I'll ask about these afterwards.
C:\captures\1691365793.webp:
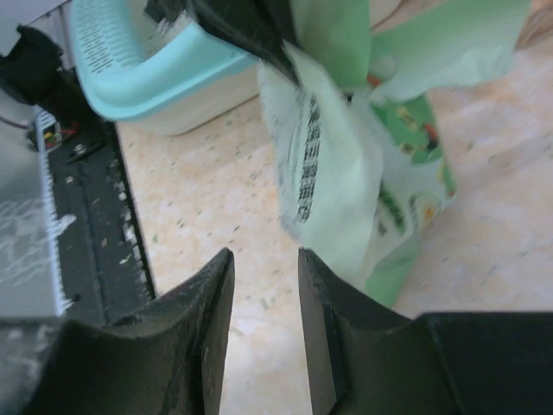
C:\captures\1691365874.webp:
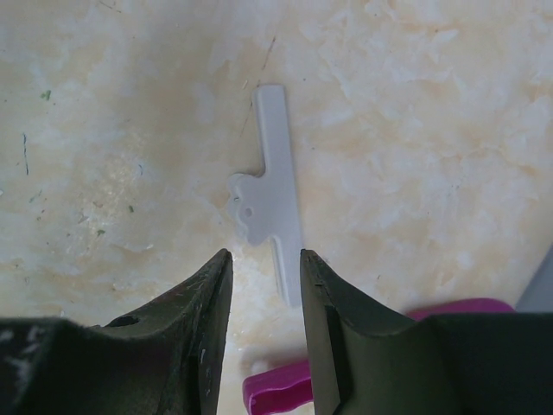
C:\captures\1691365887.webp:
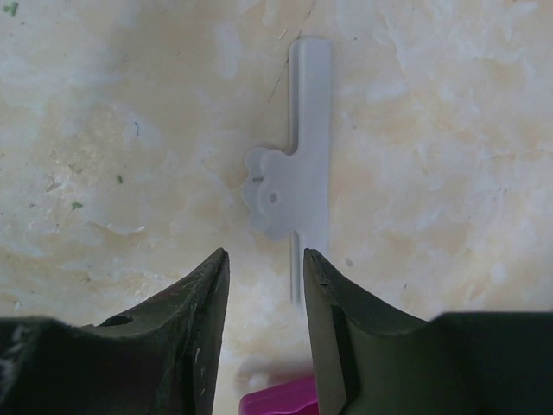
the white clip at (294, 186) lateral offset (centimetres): 1.3 right
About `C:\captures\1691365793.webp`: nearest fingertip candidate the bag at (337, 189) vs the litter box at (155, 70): bag
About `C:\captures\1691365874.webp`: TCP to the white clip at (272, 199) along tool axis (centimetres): 6.8
